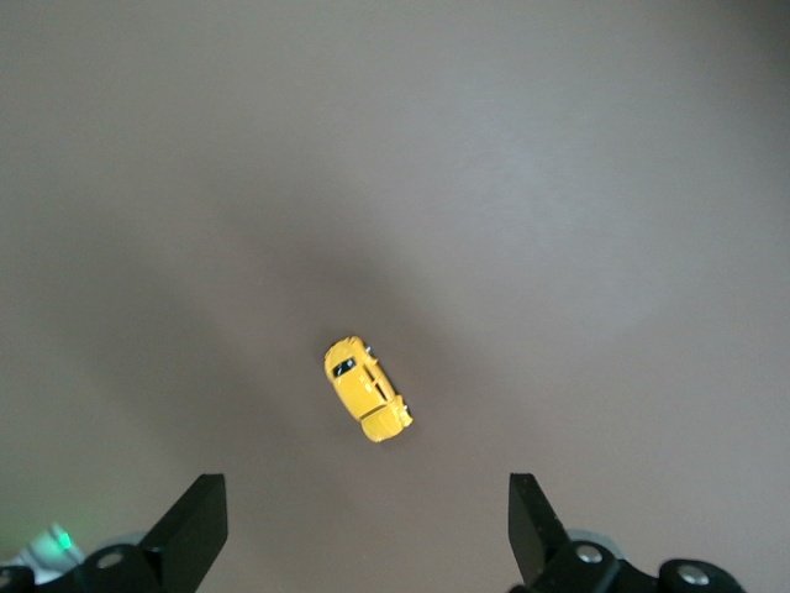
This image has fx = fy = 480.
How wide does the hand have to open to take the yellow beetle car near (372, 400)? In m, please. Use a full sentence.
A gripper closing on the yellow beetle car near (372, 400) needs an opening of about 0.047 meters.
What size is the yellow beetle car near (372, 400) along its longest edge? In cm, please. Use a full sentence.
Tip to tip, the yellow beetle car near (372, 400) measures about 10.5 centimeters.
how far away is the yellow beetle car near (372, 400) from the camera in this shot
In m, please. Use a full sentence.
The estimated depth of the yellow beetle car near (372, 400) from the camera is 0.443 meters.
